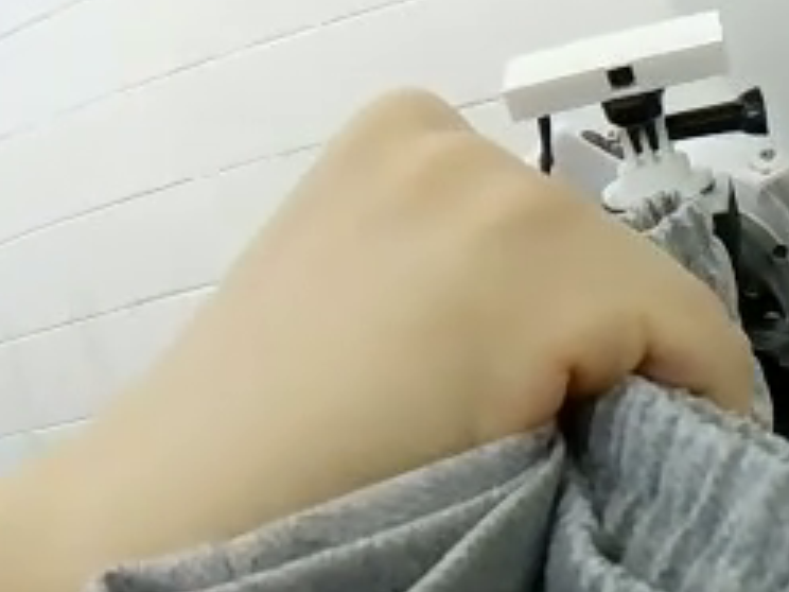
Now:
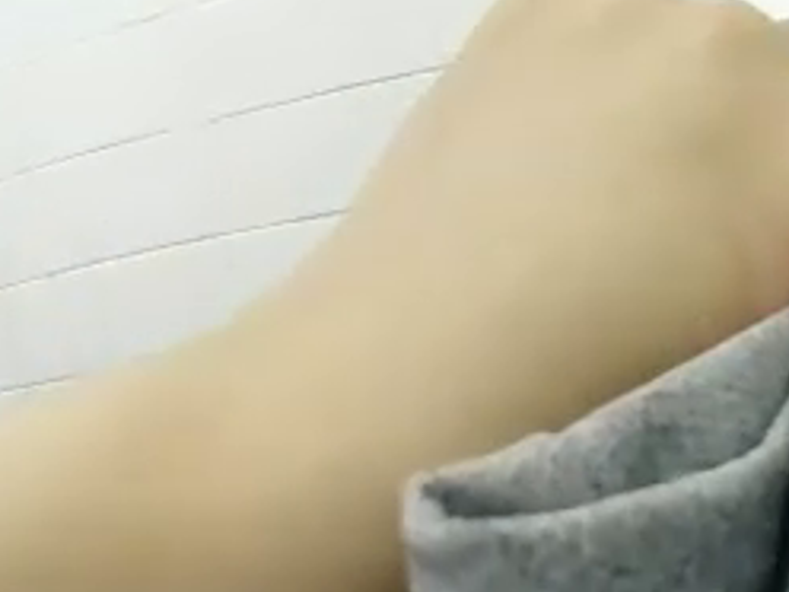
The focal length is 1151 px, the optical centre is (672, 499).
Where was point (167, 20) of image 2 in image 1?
[236, 58]
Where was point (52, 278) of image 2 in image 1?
[134, 309]
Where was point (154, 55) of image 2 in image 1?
[225, 92]
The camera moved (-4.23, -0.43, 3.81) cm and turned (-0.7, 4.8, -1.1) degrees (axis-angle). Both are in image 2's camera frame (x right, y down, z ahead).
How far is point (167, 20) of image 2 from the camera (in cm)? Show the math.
In image 1: (236, 58)
Lens distortion: too large to triangulate
Depth ≈ 161.6 cm
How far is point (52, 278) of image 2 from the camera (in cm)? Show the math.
In image 1: (134, 309)
Lens distortion: too large to triangulate
Depth ≈ 176.6 cm
